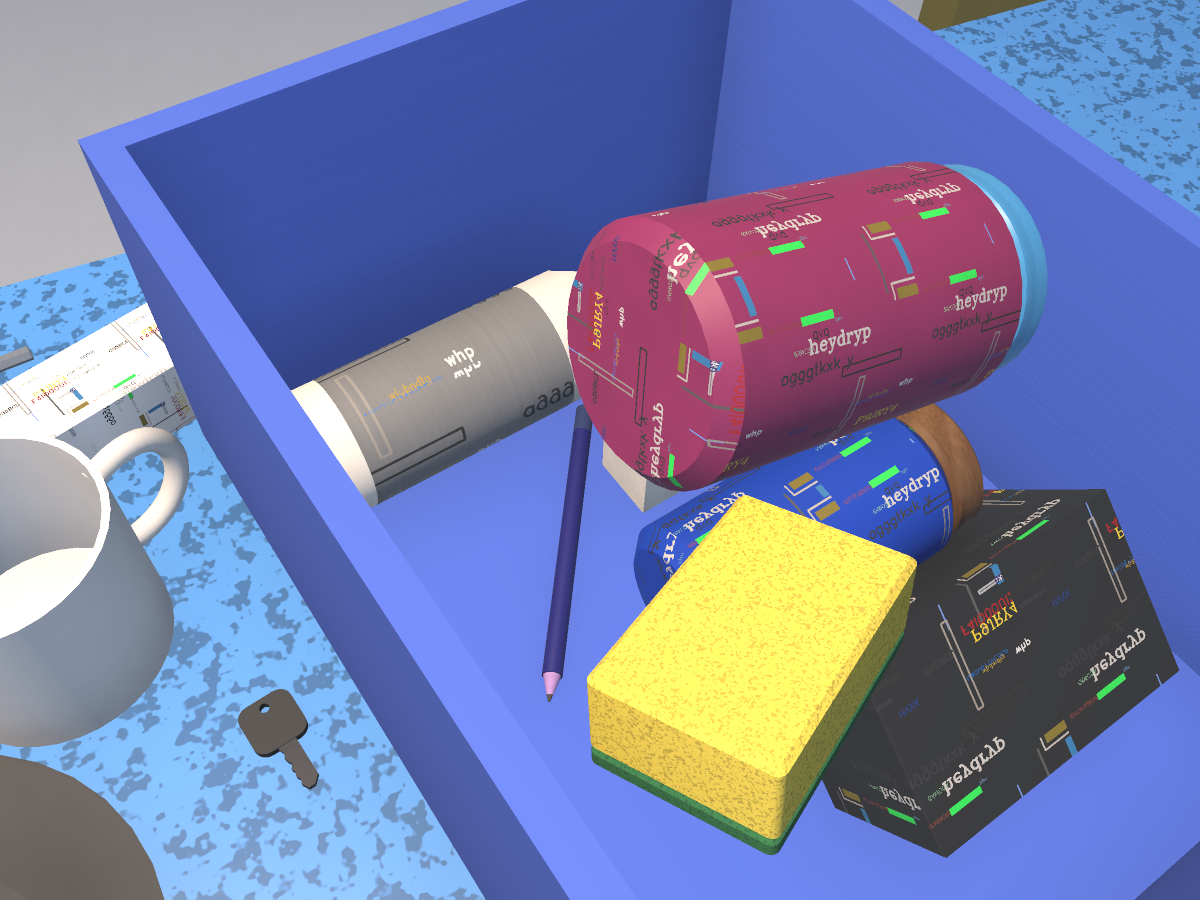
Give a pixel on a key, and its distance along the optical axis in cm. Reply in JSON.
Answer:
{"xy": [279, 732], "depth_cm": 44.3}

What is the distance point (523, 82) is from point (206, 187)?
14.0 cm

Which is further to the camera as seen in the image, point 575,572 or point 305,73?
point 575,572

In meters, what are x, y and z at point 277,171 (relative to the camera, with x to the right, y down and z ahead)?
(-0.125, -0.108, 0.438)

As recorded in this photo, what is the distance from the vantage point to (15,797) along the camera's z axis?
16.26 inches

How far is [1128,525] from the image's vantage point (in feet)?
1.515

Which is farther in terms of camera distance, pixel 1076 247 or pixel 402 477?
pixel 402 477

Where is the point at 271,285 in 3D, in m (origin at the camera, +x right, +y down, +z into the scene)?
(-0.138, -0.069, 0.476)

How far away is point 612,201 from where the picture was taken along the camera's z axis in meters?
0.570

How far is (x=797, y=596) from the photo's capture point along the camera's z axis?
0.306m

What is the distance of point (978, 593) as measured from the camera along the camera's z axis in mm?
381

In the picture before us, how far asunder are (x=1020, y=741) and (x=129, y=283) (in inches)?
18.67

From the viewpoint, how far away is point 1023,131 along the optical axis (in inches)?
16.35

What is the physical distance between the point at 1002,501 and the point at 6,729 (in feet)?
1.275

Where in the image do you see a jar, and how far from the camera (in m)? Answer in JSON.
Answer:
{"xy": [798, 315], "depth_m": 0.312}

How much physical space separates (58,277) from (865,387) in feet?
1.465

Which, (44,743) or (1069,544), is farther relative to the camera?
(44,743)

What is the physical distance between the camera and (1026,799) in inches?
17.12

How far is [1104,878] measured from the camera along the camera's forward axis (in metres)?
0.418
